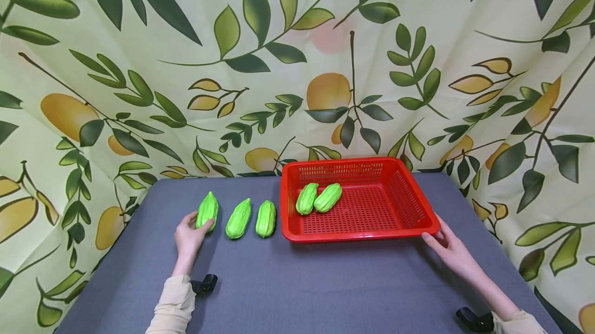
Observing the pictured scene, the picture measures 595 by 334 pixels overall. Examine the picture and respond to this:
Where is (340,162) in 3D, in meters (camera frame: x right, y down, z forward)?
(0.142, -0.017, 0.685)

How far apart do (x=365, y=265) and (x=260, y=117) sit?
1.570 feet

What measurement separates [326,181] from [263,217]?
253 mm

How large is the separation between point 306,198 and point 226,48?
433 millimetres

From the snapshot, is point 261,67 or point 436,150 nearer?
point 261,67

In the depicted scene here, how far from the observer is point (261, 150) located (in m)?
0.66

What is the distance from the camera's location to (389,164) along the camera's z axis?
2.084 feet

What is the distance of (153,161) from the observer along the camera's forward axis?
2.276ft

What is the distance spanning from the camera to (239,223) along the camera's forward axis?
567mm

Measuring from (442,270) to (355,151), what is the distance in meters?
0.39

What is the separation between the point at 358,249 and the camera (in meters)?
0.54

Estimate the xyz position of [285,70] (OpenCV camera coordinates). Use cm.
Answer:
(-2.2, -22.5, 45.0)

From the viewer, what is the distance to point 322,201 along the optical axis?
600 mm

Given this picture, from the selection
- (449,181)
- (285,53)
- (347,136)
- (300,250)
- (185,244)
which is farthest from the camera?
(449,181)

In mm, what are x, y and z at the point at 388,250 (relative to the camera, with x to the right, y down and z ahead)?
(229, 229, 536)

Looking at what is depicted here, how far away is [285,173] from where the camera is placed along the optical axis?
0.62 metres

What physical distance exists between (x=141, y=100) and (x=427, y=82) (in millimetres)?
660

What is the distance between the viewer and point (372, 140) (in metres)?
0.63

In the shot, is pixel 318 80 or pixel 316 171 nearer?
pixel 318 80

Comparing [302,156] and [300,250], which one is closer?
[300,250]

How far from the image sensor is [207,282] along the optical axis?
0.46 m

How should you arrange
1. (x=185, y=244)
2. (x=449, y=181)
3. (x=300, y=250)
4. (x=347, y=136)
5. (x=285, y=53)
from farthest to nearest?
(x=449, y=181) → (x=347, y=136) → (x=300, y=250) → (x=185, y=244) → (x=285, y=53)

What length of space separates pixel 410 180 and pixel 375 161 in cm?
12.6
